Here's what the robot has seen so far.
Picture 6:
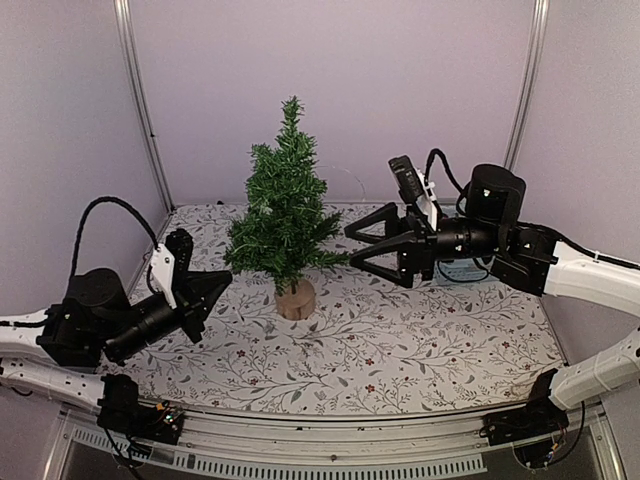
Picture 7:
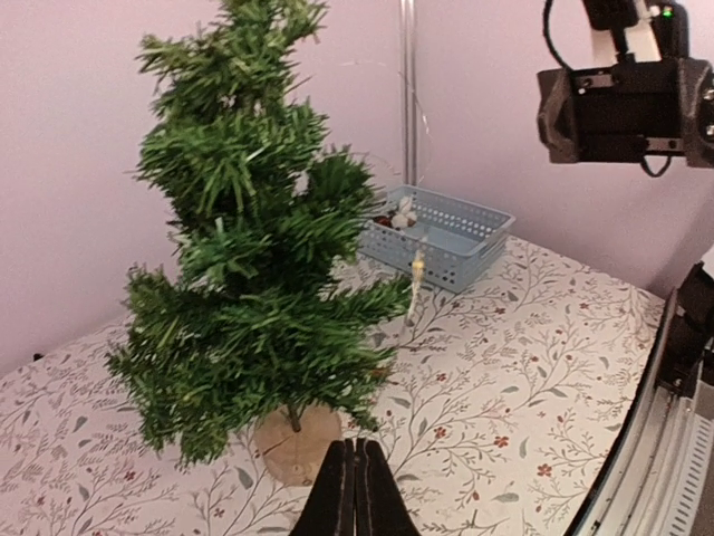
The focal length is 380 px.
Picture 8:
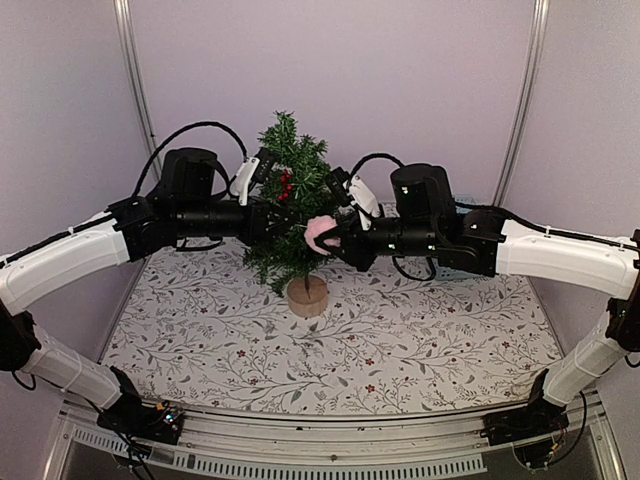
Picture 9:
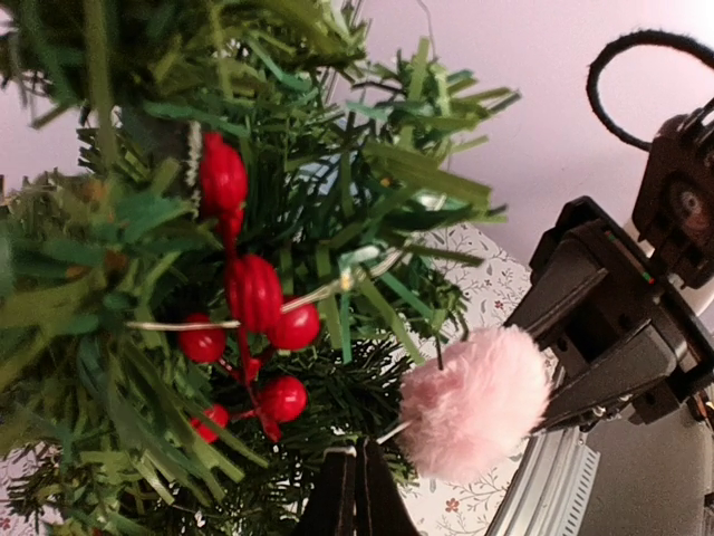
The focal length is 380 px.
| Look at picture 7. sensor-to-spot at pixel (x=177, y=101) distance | 0.180 m |
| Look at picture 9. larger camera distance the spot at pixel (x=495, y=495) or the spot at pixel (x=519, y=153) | The spot at pixel (x=519, y=153) |
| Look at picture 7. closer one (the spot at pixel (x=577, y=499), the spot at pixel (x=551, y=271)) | The spot at pixel (x=577, y=499) |
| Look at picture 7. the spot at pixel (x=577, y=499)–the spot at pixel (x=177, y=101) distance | 0.492 m |
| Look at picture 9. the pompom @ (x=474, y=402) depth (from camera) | 0.102 m |
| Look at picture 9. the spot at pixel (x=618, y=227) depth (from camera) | 0.137 m |
